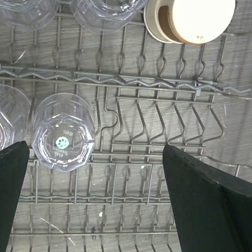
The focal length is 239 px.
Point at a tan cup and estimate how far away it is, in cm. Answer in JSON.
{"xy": [192, 8], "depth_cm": 22.8}
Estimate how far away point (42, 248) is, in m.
0.394
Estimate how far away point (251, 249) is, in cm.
6.7
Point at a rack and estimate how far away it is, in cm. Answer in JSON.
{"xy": [177, 90], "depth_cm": 34.0}
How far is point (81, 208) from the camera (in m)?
0.382
